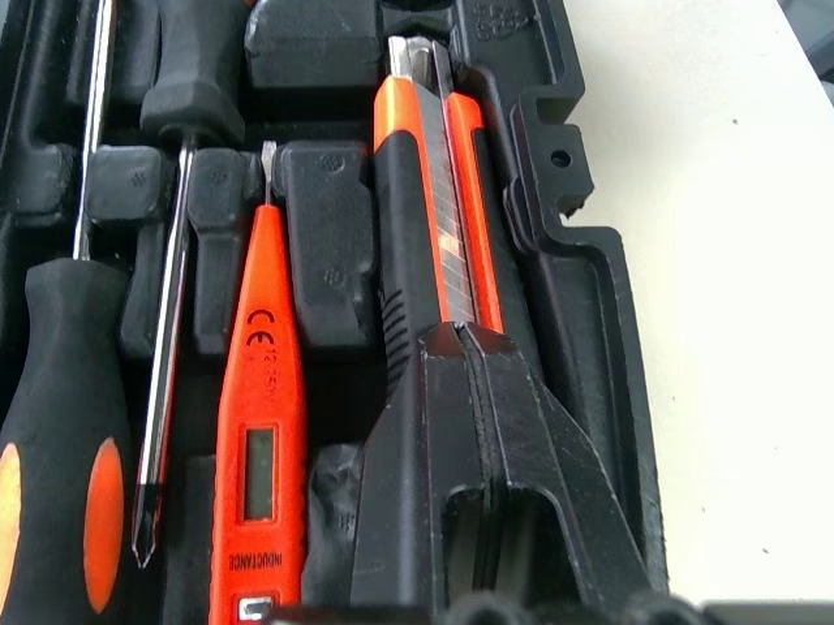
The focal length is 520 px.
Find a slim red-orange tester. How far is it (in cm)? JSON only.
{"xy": [262, 426], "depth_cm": 10.0}
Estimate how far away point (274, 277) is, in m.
0.112
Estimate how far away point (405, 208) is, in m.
0.113
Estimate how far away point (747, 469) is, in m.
0.125
